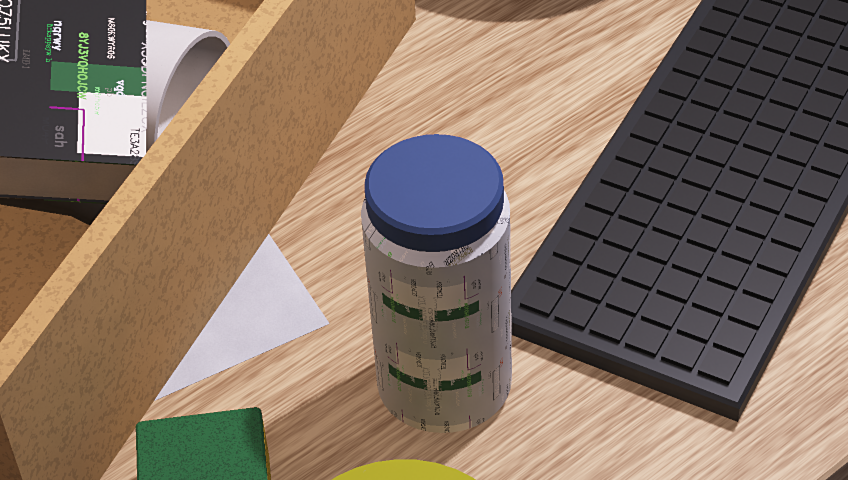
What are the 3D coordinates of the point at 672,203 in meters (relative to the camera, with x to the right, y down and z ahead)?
(0.128, -0.019, 0.989)

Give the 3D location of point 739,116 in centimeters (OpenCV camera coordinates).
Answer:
(17.0, -6.7, 103.1)

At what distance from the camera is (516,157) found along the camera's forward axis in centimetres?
104.0

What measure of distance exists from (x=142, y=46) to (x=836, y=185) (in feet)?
1.195

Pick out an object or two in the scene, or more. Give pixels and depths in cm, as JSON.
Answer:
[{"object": "jar", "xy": [439, 281], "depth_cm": 82.9}]

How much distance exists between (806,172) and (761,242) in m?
0.059

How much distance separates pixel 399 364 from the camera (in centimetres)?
88.2

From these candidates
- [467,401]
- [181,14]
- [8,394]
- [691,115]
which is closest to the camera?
[8,394]

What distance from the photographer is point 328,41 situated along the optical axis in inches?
39.66

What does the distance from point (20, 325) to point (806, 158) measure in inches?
16.80

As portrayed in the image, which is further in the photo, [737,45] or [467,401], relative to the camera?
[737,45]

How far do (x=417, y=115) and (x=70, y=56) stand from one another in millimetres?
212

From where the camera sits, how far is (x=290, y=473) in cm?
90.5

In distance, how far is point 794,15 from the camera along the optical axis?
1.082 metres

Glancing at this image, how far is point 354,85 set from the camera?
1060mm

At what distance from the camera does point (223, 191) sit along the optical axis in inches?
37.04

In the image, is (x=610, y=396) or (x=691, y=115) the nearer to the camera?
(x=610, y=396)

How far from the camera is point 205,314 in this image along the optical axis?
0.964m
